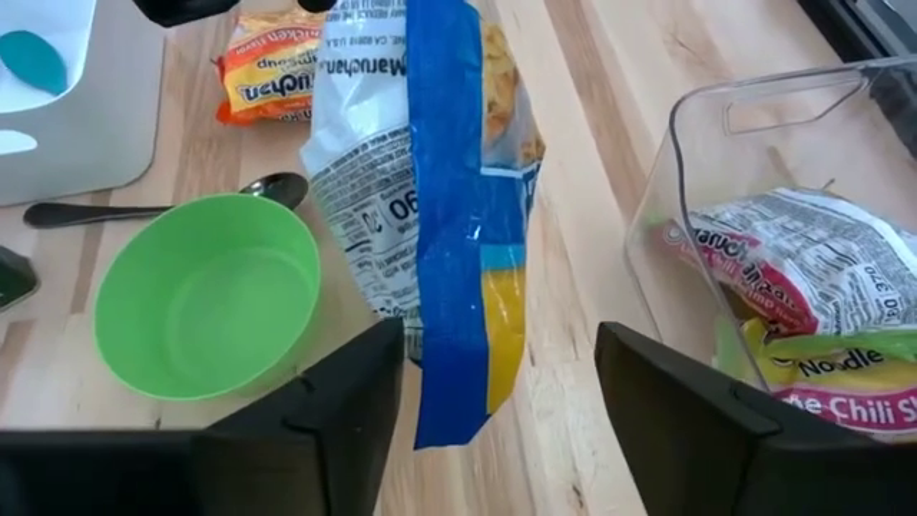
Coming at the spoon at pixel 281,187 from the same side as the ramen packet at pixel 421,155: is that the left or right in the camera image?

right

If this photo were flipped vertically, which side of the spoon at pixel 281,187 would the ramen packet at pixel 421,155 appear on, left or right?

right

